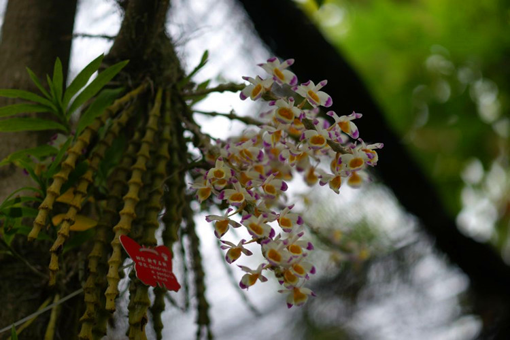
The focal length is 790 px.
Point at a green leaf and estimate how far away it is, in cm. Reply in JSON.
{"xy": [96, 85], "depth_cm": 105.1}
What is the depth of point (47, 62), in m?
1.284
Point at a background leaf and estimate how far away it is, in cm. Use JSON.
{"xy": [58, 79], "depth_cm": 106.6}
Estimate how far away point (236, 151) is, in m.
1.020
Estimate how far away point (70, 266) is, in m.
1.123
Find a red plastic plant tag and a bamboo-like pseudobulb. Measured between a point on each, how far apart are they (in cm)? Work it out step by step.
Red plastic plant tag: at (151, 264), depth ≈ 95.6 cm
Bamboo-like pseudobulb: at (131, 203), depth ≈ 98.0 cm
Difference in the image plane ≈ 7.7 cm
Depth difference = 98.0 - 95.6 = 2.4 cm
Distance = sqrt(difference in the image plane^2 + depth difference^2) = sqrt(7.7^2 + 2.4^2) = 8.1 cm
